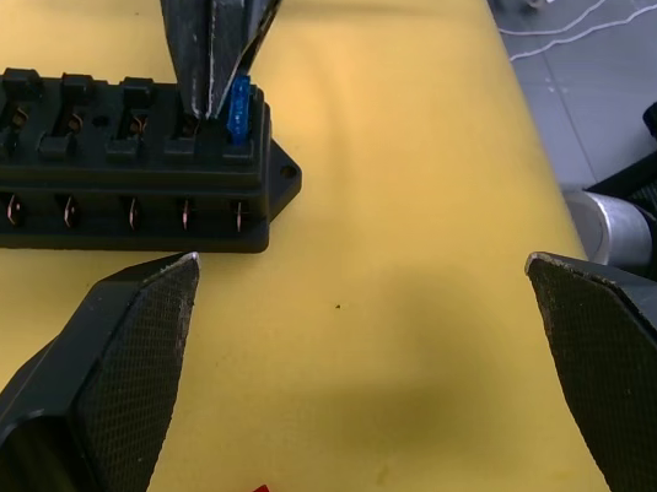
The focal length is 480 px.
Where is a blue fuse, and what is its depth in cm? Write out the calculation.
Position in the image: (241, 85)
Endpoints: (237, 144), (239, 76)
Size in pixels = sqrt((239 - 237)**2 + (144 - 76)**2) = 68 px
Real size ~ 1.7 cm
Distance = focal length * real size / size in pixels = 480 * 1.7 / 68 = 12.0 cm
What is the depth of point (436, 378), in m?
0.125
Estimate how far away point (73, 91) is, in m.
0.129
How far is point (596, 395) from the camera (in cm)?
7.8
